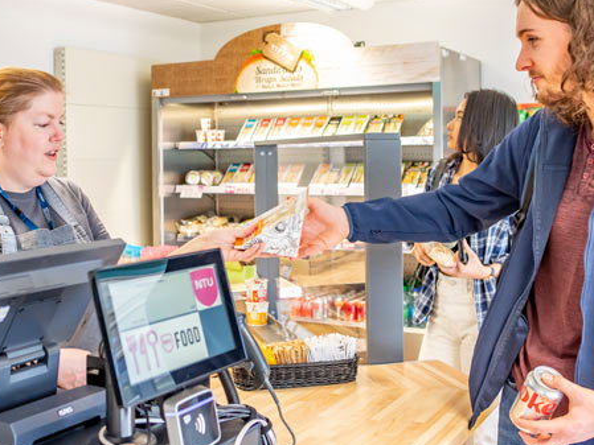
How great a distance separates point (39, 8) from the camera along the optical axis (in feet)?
17.3

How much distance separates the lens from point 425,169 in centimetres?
550

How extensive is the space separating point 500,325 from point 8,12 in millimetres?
4413

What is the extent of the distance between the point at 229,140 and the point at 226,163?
0.38m

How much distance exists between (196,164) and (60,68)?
5.07ft

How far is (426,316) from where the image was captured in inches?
130

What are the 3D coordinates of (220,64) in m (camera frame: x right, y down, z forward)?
(-0.60, -1.23, 5.89)

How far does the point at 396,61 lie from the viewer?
16.9 feet

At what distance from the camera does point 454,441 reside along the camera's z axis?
2014mm

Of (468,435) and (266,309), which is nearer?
(468,435)

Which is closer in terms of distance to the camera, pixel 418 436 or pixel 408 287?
pixel 418 436

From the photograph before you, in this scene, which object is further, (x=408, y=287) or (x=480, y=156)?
(x=408, y=287)

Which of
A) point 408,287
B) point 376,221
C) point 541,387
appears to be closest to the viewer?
point 541,387

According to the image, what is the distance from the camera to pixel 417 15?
595cm

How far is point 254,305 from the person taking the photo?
8.56ft

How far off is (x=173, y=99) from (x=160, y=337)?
16.1 ft

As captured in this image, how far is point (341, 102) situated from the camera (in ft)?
19.2

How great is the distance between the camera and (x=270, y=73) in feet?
18.7

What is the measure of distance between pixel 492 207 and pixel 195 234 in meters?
4.24

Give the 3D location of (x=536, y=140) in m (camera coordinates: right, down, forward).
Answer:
(0.57, -0.20, 1.88)

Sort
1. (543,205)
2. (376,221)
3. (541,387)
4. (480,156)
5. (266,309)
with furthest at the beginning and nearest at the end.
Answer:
(480,156) → (266,309) → (376,221) → (543,205) → (541,387)

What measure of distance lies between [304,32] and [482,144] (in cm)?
270

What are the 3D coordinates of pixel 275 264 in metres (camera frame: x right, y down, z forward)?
(-0.07, 0.14, 2.63)
